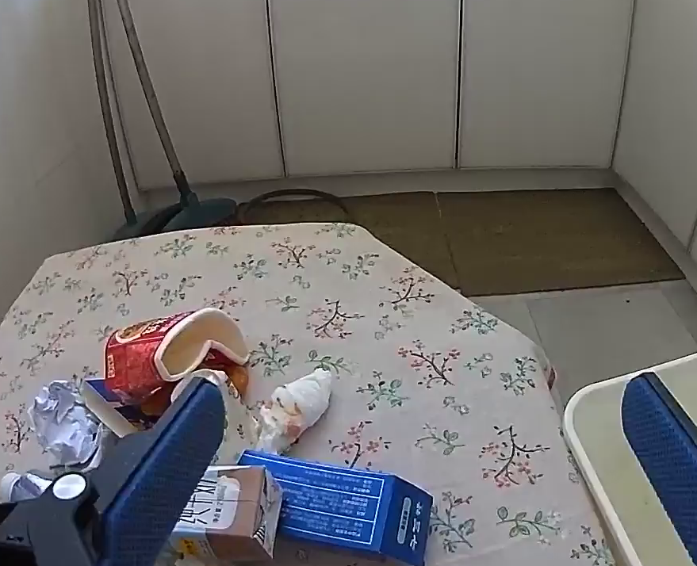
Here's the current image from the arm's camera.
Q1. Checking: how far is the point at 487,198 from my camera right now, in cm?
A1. 120 centimeters

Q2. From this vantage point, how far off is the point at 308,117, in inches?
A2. 43 inches

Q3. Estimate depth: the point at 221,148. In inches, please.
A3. 45 inches

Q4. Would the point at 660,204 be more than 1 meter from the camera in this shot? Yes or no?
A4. no

